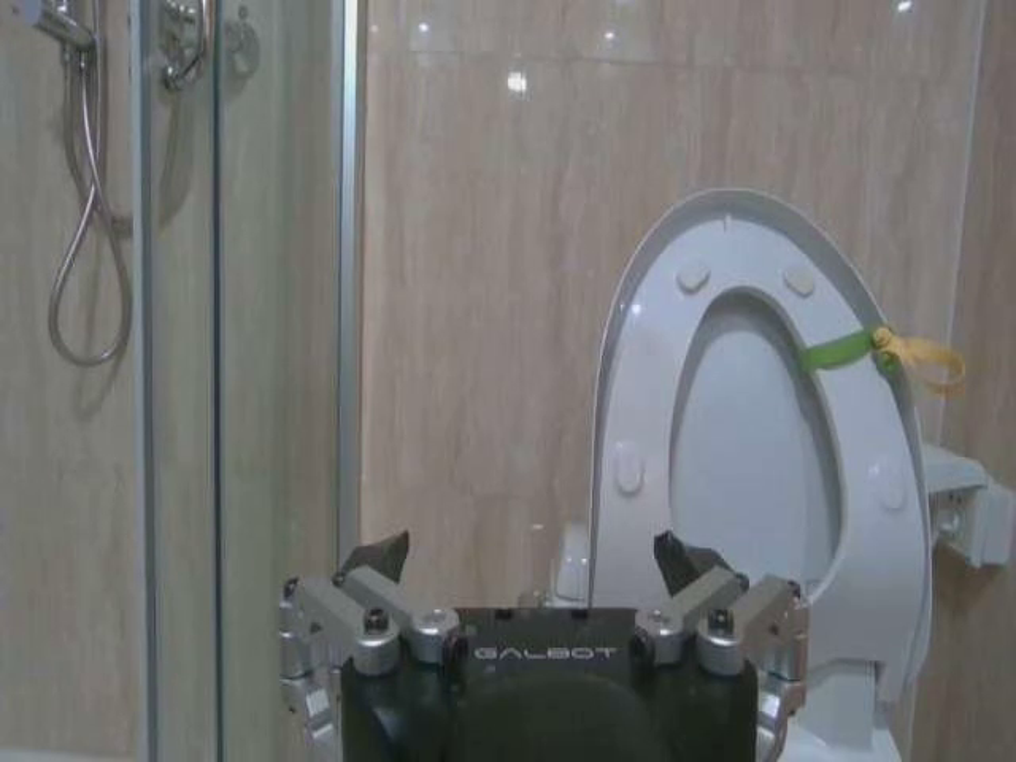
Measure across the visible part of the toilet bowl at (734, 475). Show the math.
Physical size ≈ 38.4 cm
Edge pixels: (592, 475), (923, 475)
Apparent size = 923 − 592 = 331 px
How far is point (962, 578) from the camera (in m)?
0.90
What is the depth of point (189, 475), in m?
0.57
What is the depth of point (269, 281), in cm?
72.7
